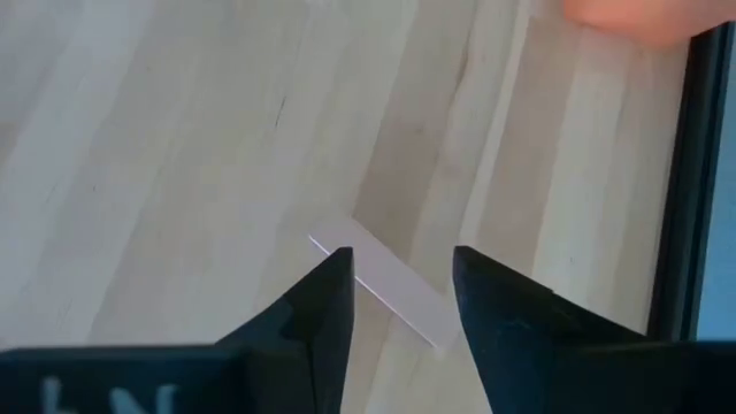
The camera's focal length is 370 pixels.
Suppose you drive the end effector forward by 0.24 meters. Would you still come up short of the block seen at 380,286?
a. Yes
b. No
b
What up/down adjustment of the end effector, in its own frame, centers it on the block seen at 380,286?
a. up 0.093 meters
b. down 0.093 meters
b
